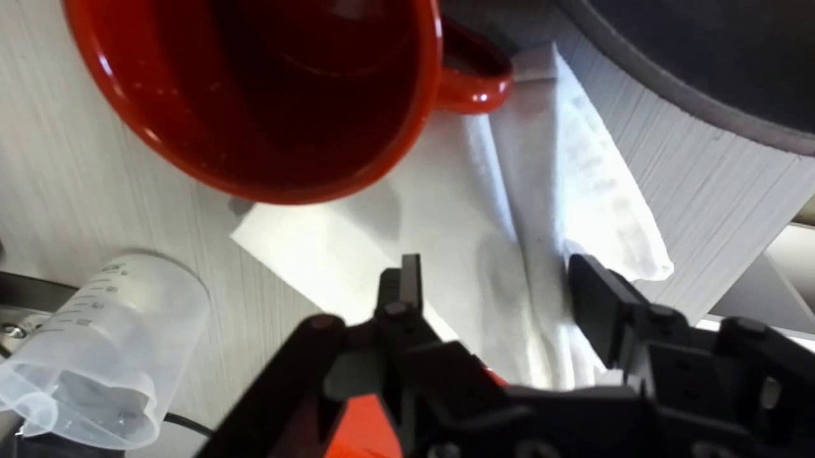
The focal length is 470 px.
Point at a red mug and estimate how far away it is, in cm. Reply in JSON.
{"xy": [267, 114], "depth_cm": 16.6}
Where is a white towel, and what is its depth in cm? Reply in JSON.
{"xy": [458, 209], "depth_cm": 19.1}
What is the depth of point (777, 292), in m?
1.08
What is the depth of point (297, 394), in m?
0.09
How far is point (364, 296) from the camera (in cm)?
24.8
